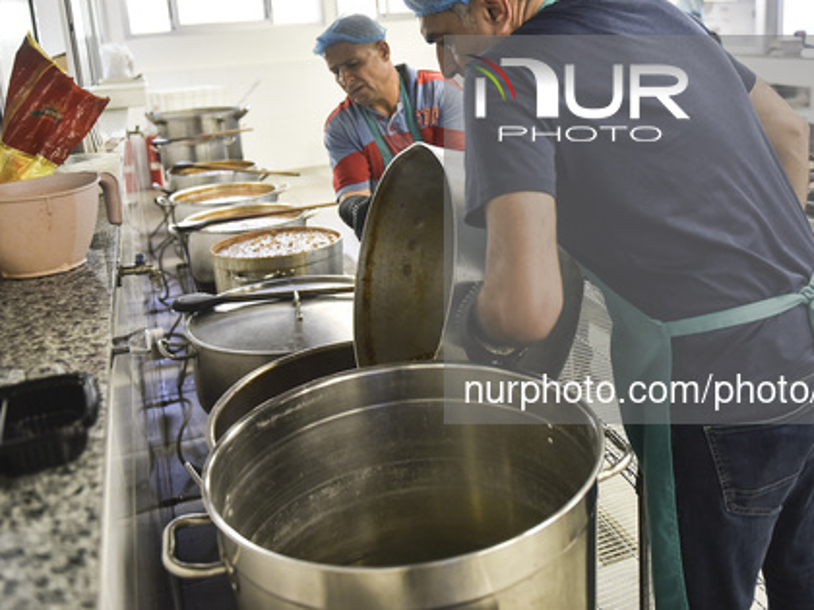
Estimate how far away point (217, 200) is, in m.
2.613
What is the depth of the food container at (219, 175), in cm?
290.8
